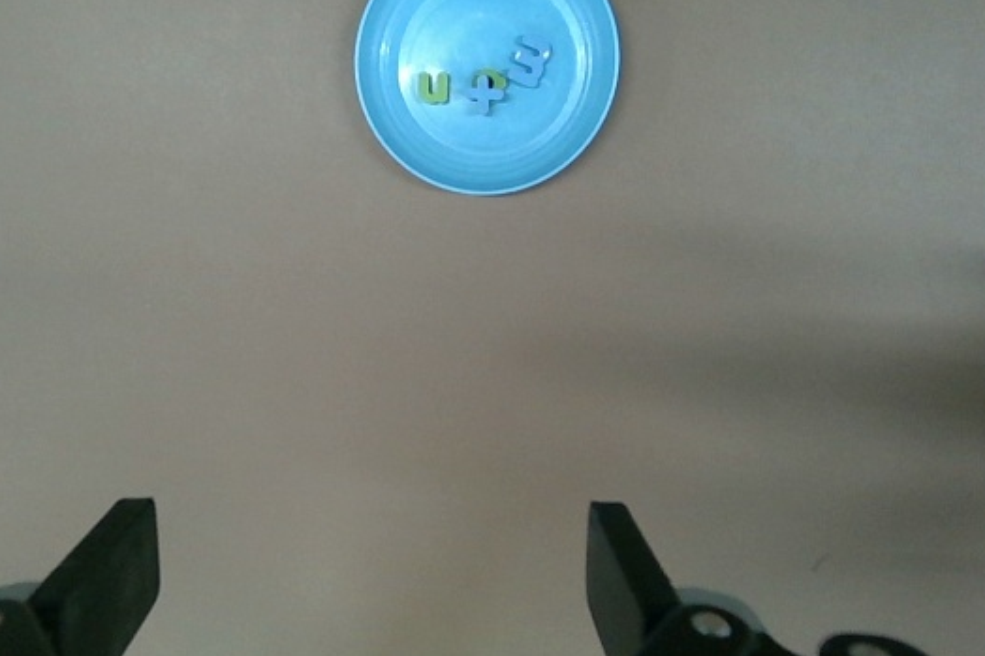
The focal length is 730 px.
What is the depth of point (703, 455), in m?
0.613
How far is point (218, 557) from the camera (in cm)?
66.9
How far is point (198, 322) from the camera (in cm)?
63.2
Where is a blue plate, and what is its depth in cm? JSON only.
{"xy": [487, 61], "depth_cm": 56.8}
